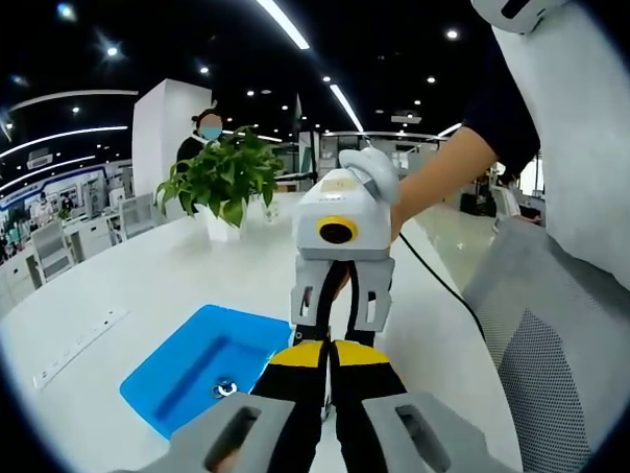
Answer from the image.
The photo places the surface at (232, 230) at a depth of 0.64 metres.
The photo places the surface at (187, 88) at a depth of 2.42 metres.
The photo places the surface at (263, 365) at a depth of 0.21 metres.
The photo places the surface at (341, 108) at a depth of 4.65 metres.
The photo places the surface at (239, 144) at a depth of 0.60 metres.
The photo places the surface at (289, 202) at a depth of 1.32 metres.
